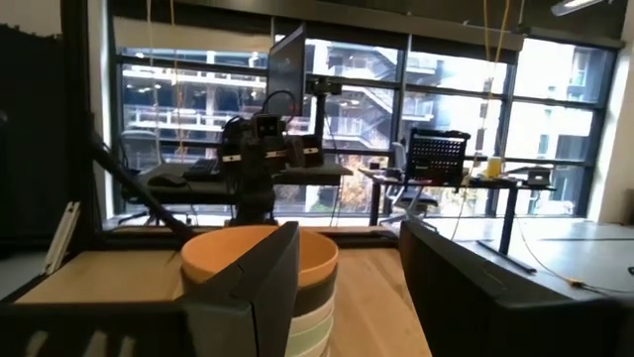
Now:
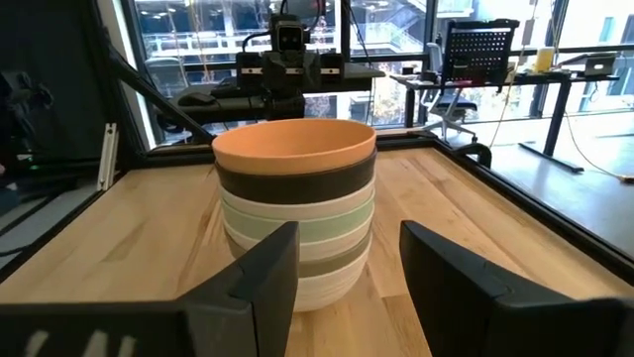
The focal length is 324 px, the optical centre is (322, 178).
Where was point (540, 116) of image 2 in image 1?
[494, 216]
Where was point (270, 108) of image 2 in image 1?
[241, 198]
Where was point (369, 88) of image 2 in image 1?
[337, 183]
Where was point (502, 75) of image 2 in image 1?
[458, 179]
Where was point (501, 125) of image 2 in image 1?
[460, 221]
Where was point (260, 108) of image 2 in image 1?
[230, 195]
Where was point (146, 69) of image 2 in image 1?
[120, 140]
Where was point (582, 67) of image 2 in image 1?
[526, 177]
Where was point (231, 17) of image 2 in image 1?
[213, 99]
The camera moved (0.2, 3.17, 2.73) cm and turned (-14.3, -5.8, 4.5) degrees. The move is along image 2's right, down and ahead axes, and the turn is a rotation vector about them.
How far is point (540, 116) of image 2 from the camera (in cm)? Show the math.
Same point in image 1: (494, 216)
Lens distortion: small
With the camera's turn undone = (494, 216) rotated by (14.3, 5.8, -4.5) degrees = (540, 119)
Disparity in y = 119 − 116 = 3 px, too small to triangulate
Depth ≈ 379.4 cm
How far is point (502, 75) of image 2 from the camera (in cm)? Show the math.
Same point in image 1: (458, 179)
Lens distortion: small
With the camera's turn undone = (458, 179) rotated by (14.3, 5.8, -4.5) degrees = (501, 81)
Disparity in y = 81 − 75 = 6 px, too small to triangulate
Depth ≈ 242.0 cm
